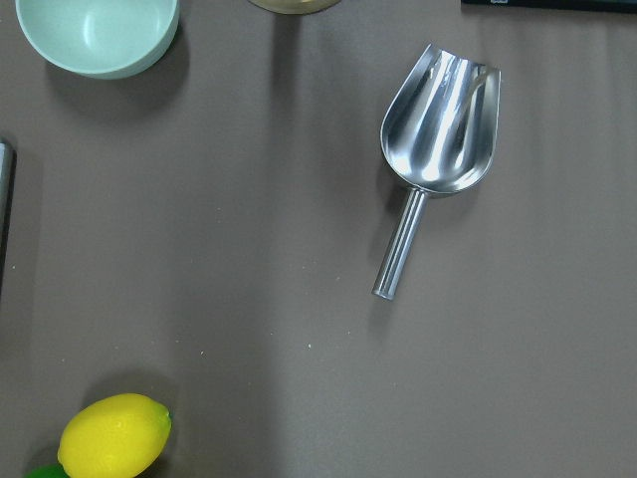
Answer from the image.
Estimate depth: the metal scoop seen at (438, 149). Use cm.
about 40.5 cm
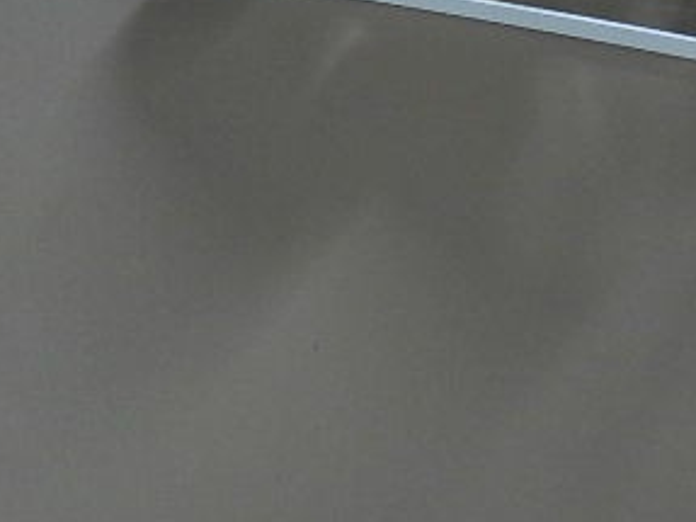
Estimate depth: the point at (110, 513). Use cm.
about 36.9 cm
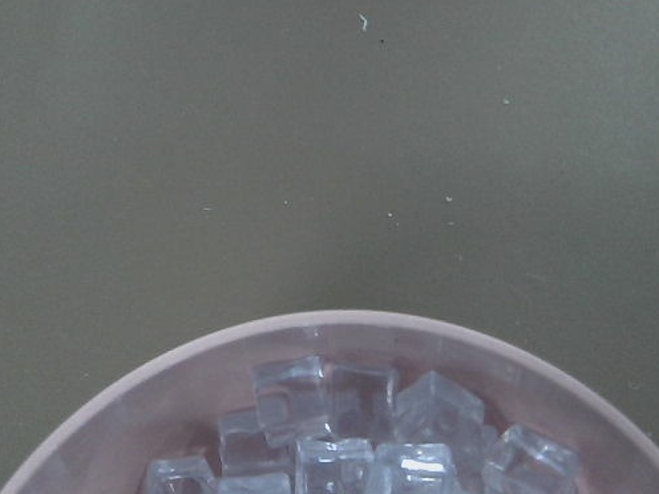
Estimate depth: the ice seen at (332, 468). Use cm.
about 18.9 cm
